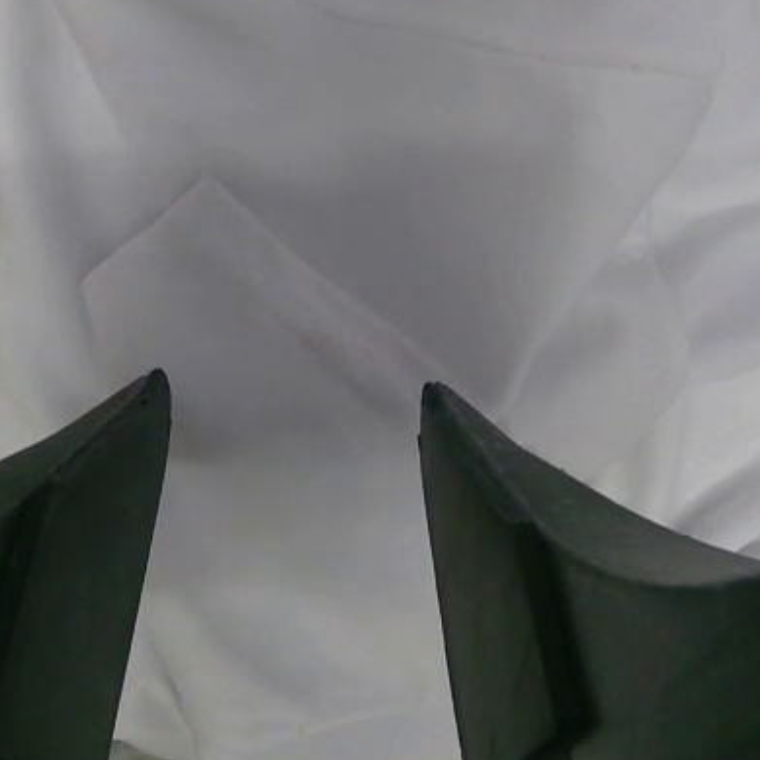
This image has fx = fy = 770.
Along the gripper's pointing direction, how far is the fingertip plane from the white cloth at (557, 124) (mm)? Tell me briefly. Around 71 millimeters to go.
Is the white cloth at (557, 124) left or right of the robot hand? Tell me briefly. Right, judging by the image.
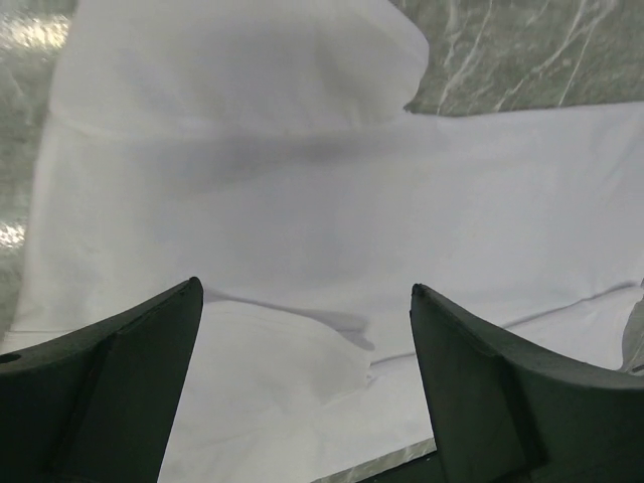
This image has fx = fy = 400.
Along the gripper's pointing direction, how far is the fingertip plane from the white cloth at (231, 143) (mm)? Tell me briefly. Around 102 millimeters to go.
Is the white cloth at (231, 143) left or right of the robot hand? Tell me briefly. Left, judging by the image.
